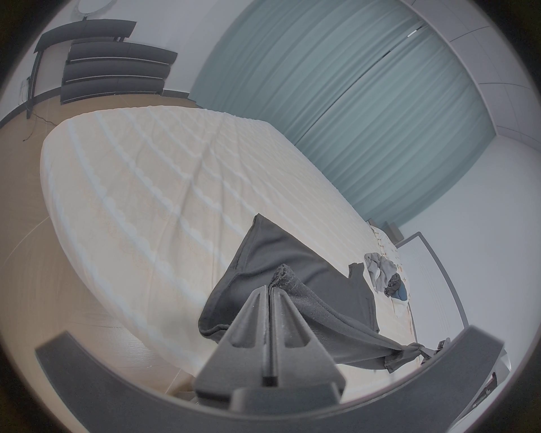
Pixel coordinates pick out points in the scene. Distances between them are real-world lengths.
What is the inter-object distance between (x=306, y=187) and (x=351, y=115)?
120.7 cm

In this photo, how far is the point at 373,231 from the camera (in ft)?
4.469

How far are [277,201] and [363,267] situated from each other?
48.9 centimetres

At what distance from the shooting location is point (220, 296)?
0.190 metres

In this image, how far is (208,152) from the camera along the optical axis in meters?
0.376

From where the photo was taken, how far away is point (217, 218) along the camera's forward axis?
10.80 inches

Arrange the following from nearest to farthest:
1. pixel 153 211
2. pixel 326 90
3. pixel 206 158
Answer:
1. pixel 153 211
2. pixel 206 158
3. pixel 326 90

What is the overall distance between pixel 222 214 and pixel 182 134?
0.939ft

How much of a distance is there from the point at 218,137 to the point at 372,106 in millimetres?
1618

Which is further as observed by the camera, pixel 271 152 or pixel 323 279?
pixel 271 152

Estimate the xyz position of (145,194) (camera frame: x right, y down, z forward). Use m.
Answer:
(-0.210, -0.037, 0.200)

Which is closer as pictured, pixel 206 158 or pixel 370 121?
pixel 206 158

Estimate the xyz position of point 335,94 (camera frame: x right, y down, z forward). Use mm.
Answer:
(679, -1253, 1144)

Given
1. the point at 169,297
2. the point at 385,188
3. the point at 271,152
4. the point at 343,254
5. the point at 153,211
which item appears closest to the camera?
the point at 169,297

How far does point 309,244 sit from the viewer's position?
0.430 m

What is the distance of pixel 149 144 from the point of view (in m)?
0.253

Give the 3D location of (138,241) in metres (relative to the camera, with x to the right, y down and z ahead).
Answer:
(-0.182, 0.035, 0.159)

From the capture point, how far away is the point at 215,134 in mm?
459

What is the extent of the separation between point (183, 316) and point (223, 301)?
2.39 inches

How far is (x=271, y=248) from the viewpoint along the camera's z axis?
0.311 m

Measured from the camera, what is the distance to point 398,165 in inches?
49.68

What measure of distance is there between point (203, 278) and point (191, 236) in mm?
71

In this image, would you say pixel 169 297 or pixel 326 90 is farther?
pixel 326 90
